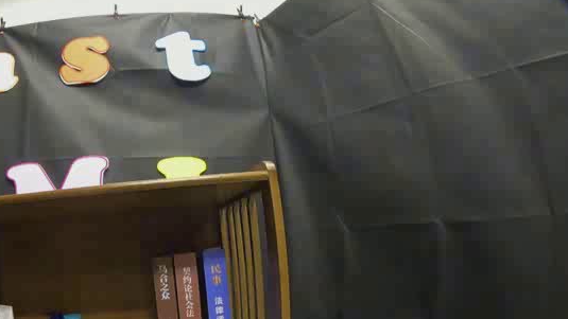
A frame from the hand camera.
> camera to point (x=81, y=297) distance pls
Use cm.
Roughly 58.1 cm from the viewpoint.
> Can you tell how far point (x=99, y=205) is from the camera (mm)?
Estimated at 478 mm.
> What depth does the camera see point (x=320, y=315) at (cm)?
Its depth is about 104.1 cm.
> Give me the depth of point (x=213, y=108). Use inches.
I'd estimate 50.5 in.
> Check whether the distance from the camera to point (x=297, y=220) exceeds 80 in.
No.
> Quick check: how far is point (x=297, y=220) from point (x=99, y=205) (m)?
About 0.790 m apart.
